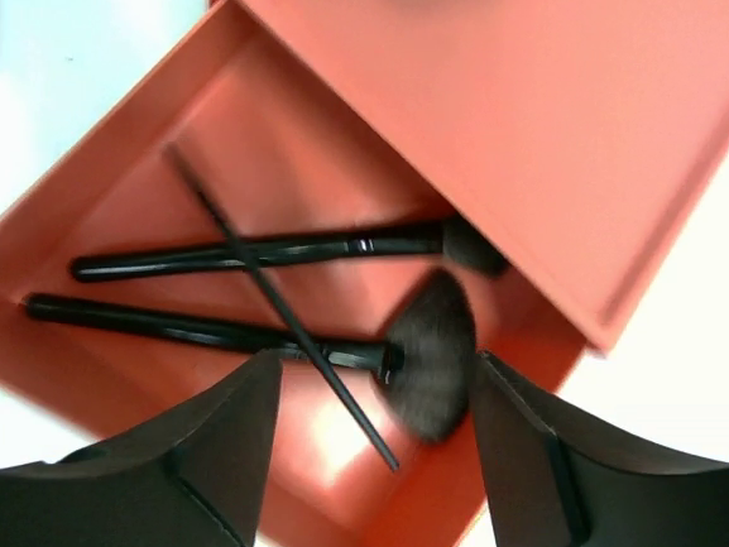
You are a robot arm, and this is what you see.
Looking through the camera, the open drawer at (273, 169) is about 8.5 inches away.
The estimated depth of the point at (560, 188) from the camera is 7.2 inches.
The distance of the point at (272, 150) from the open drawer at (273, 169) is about 0.3 inches.
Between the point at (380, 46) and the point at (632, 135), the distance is 4.3 inches.
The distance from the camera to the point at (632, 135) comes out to 7.7 inches.
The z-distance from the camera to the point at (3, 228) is 5.7 inches.
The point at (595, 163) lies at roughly 7.4 inches from the camera.
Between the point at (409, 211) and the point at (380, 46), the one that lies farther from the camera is the point at (409, 211).
